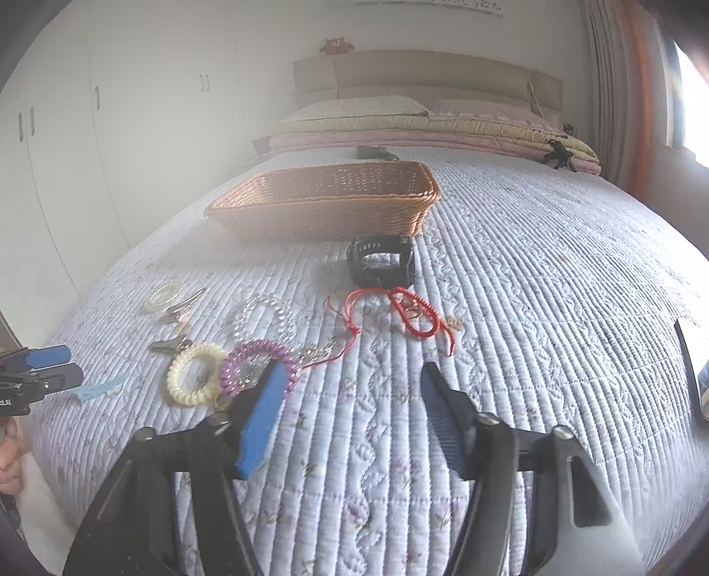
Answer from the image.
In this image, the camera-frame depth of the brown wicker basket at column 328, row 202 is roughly 25.9 cm.
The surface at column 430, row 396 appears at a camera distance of 9.9 cm.
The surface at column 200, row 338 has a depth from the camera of 20.7 cm.
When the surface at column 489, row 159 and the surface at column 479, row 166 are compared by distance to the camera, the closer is the surface at column 479, row 166.
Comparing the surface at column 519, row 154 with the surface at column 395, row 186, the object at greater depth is the surface at column 519, row 154.
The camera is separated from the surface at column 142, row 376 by 17.3 cm.
